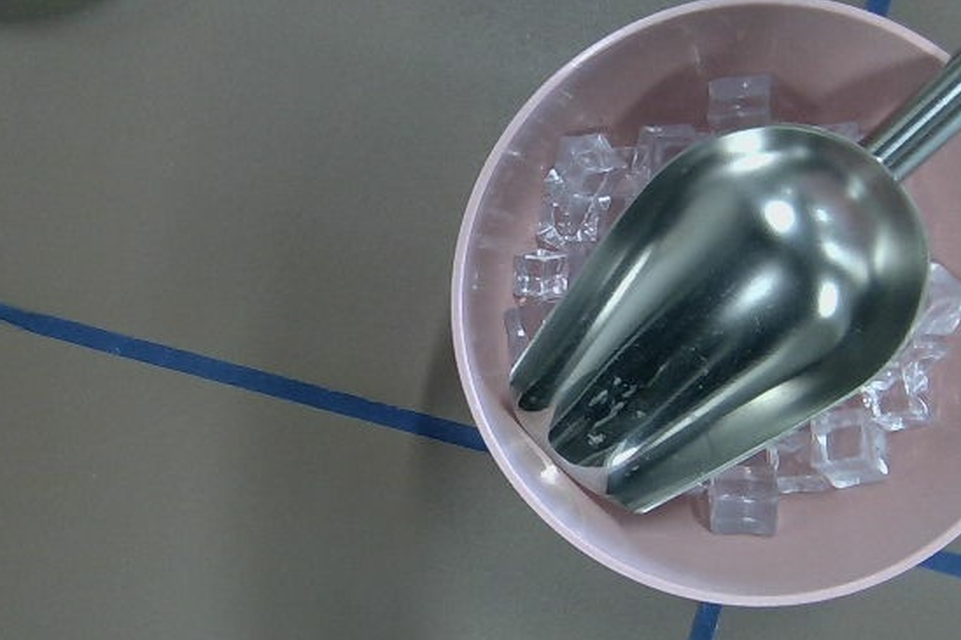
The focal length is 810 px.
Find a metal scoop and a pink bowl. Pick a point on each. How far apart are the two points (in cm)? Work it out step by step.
Metal scoop: at (751, 291), depth: about 26.7 cm
Pink bowl: at (846, 63), depth: about 28.6 cm
Difference in the image plane: about 9.1 cm
Depth difference = 28.6 - 26.7 = 1.9 cm
Straight-line distance = sqrt(difference in the image plane^2 + depth difference^2) = sqrt(9.1^2 + 1.9^2) = 9.3 cm
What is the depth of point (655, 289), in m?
0.275
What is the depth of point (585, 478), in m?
0.308
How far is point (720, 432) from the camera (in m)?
0.287
